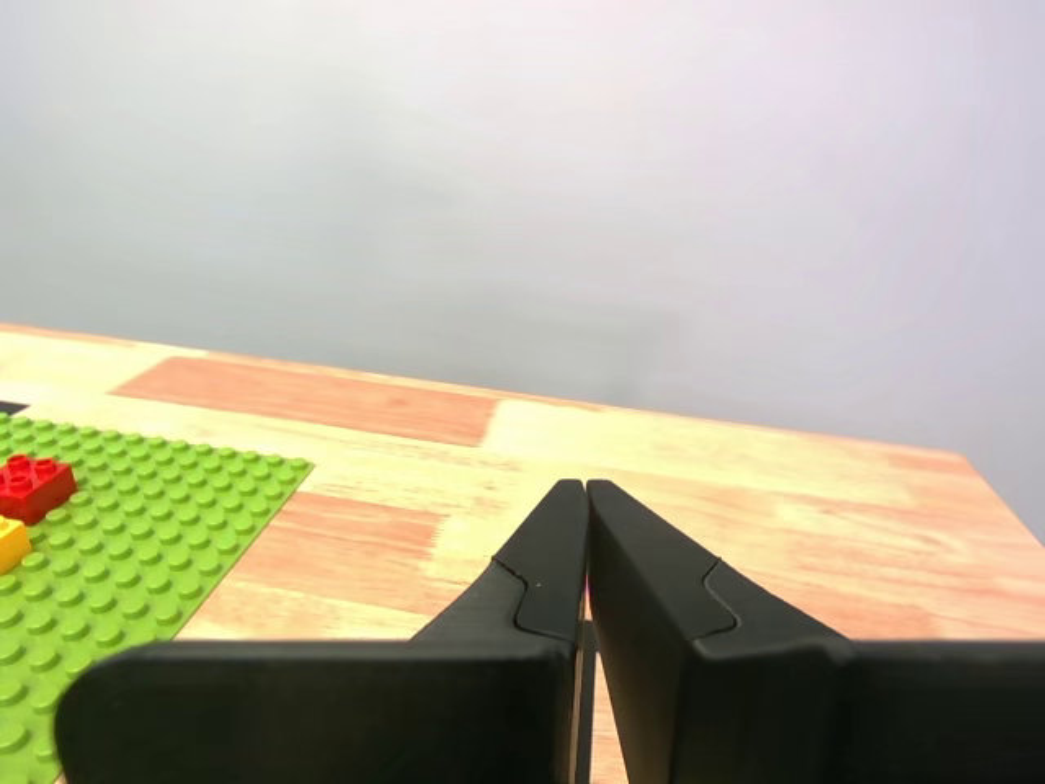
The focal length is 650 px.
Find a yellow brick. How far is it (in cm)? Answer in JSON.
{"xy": [8, 544], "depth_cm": 30.5}
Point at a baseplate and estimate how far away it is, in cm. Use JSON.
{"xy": [149, 523], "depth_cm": 34.9}
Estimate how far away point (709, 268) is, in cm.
95.5
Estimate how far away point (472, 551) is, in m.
0.354
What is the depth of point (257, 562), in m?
0.333
